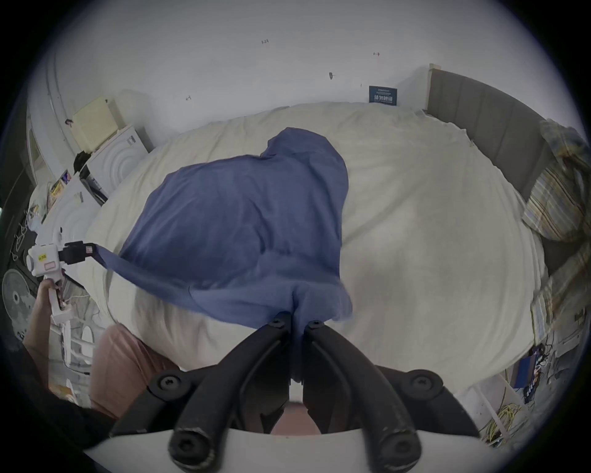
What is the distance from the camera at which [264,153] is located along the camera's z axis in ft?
1.45

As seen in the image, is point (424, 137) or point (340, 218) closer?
point (340, 218)

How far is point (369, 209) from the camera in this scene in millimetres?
293

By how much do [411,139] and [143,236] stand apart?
2.697ft

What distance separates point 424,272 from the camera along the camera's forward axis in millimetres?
214

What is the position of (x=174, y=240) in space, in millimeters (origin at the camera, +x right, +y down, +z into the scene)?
(-266, 7, 325)

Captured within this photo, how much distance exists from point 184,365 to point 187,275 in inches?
6.28

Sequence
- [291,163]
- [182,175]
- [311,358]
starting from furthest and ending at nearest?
1. [182,175]
2. [291,163]
3. [311,358]

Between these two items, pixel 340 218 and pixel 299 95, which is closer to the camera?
pixel 340 218

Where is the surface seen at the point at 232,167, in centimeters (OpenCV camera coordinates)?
(-17.2, -19.0, 43.6)

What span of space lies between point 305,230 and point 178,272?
0.809ft

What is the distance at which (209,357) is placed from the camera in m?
0.20

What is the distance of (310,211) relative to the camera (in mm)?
298

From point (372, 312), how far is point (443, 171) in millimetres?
379

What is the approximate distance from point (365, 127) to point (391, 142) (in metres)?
0.14

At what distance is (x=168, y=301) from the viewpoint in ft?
0.80

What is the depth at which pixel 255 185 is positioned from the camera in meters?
0.37

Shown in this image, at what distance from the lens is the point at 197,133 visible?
0.86 m

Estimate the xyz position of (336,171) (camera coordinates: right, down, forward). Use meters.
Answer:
(0.088, -0.139, 0.349)

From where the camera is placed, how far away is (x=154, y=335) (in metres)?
0.22

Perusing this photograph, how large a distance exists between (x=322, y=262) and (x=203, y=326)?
0.21 metres

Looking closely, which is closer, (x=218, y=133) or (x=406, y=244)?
(x=406, y=244)

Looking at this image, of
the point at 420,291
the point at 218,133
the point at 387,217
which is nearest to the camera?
the point at 420,291
